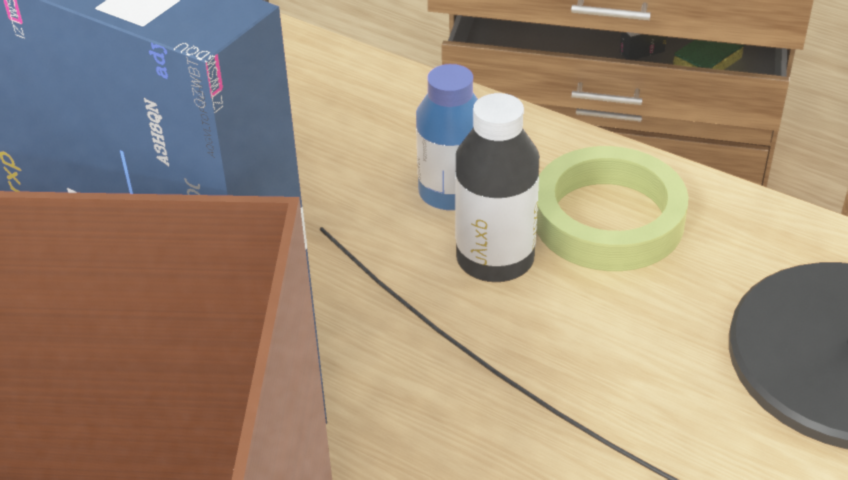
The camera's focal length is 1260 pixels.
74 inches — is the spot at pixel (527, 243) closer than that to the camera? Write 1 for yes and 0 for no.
1
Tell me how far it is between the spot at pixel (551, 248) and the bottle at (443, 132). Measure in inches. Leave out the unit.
4.2
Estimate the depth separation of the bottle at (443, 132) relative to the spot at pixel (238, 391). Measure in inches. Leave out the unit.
7.7
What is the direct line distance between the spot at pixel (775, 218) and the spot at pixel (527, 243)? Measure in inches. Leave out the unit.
7.2
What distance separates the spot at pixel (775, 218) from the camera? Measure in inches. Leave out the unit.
34.1
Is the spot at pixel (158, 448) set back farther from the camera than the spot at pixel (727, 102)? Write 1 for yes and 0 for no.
0
